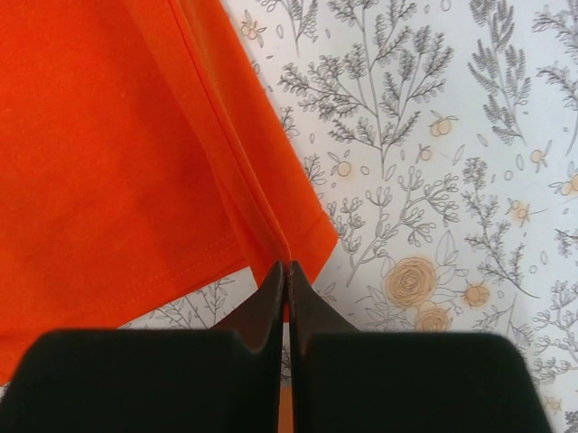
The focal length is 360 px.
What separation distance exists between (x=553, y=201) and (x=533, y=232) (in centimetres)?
2.5

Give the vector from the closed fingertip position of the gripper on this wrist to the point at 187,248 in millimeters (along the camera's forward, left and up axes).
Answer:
(70, 62, 2)

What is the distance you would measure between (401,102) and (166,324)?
0.673 feet

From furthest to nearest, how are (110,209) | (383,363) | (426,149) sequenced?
(426,149), (110,209), (383,363)

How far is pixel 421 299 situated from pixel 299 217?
0.381ft

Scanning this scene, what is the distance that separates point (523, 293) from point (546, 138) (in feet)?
0.381

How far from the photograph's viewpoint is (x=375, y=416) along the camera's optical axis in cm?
2.9

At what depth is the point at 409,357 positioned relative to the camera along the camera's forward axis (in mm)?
32

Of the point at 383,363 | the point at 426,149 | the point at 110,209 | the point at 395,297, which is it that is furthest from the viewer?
the point at 395,297

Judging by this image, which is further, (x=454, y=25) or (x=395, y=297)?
(x=395, y=297)

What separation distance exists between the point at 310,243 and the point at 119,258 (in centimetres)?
11.6

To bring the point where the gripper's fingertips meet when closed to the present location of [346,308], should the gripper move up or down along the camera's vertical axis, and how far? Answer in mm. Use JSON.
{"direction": "down", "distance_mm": 43}

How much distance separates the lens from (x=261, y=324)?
0.080 metres

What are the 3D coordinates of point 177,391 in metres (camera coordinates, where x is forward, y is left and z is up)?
(0.030, 0.010, -0.015)

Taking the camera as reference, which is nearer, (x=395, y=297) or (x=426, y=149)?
(x=426, y=149)

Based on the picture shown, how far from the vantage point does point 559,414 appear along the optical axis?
0.310 metres

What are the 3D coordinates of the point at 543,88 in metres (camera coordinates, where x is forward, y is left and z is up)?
(0.227, -0.164, 0.085)

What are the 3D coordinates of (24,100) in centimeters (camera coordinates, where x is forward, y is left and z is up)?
(18.3, 13.8, 6.3)

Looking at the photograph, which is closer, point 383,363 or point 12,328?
point 383,363

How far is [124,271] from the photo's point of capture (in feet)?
0.710

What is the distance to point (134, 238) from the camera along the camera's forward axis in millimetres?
212

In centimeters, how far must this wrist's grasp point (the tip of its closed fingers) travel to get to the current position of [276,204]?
6.1

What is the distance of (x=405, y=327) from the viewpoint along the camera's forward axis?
0.857ft

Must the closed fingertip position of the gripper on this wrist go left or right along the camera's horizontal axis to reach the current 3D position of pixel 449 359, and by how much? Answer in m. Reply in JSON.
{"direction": "right", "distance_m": 0.016}

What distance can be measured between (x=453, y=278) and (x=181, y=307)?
19.1 centimetres

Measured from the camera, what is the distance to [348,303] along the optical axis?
0.248 metres

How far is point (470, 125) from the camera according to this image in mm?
226
